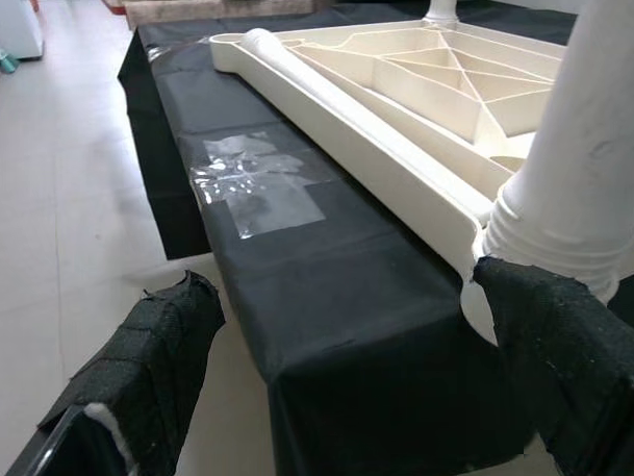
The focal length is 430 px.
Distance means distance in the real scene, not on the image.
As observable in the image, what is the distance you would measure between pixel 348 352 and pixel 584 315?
0.392 ft

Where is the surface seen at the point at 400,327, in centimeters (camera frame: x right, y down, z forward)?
(3.7, 3.9, 18.5)

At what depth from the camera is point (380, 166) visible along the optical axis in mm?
265

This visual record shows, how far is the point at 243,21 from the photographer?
0.79 metres

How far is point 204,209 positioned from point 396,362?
0.16m

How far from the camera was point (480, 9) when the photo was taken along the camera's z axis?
84.8cm

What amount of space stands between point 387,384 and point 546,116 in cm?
12.9

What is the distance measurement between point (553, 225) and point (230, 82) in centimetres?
43.0

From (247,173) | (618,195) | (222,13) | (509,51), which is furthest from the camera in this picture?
(222,13)

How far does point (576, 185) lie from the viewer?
13.6cm

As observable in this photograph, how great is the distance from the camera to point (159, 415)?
0.07 meters

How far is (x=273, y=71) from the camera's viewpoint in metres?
0.41

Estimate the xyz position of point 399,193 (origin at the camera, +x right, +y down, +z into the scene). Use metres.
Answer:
(0.049, -0.027, 0.251)

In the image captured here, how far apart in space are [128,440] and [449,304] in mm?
160

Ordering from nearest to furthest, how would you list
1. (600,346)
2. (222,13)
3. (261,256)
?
(600,346) < (261,256) < (222,13)

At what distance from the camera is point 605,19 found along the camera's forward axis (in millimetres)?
114

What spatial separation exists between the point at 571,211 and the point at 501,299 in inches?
2.68

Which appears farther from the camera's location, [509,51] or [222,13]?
[222,13]

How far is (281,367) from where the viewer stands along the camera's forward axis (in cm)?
17.5

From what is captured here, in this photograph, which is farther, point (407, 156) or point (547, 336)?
point (407, 156)

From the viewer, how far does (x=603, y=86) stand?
0.12 metres

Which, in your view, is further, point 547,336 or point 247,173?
point 247,173

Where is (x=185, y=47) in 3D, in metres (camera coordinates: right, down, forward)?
(-0.192, -0.280, 0.623)
